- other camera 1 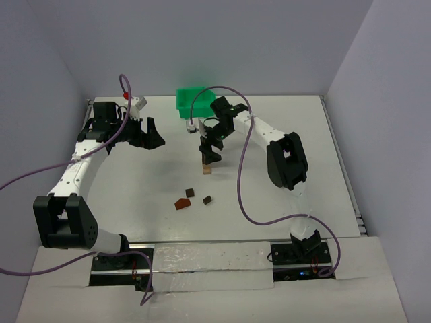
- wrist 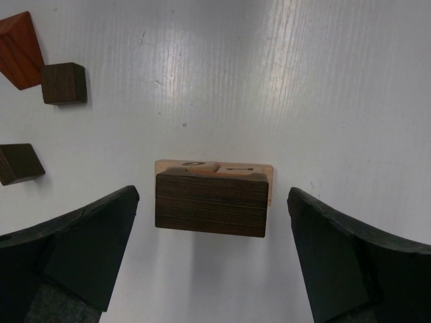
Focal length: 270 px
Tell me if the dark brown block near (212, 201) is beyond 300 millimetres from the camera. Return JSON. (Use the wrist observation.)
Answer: {"estimate": false}
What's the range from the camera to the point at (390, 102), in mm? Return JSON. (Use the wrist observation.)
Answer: {"estimate_mm": 192}
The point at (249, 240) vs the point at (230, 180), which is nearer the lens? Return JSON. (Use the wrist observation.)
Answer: {"estimate": "point at (230, 180)"}
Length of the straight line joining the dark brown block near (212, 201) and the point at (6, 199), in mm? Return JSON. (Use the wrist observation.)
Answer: {"estimate_mm": 214}
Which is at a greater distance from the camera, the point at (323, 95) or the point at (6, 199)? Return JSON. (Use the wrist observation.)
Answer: {"estimate": "point at (6, 199)"}
